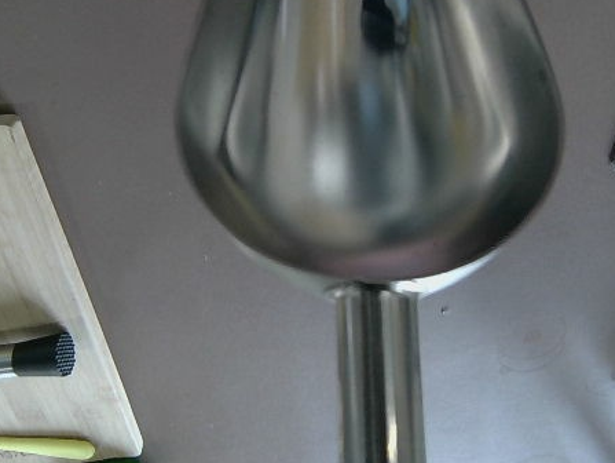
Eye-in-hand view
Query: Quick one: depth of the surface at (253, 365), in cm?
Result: 53.8 centimeters from the camera.
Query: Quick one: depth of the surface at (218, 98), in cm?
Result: 15.0 centimeters from the camera.
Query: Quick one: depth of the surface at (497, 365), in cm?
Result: 55.5 centimeters from the camera.
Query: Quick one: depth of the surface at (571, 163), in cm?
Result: 43.6 centimeters from the camera.
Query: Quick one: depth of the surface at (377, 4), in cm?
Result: 14.1 centimeters from the camera.
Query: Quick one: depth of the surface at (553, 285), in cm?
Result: 50.3 centimeters from the camera.
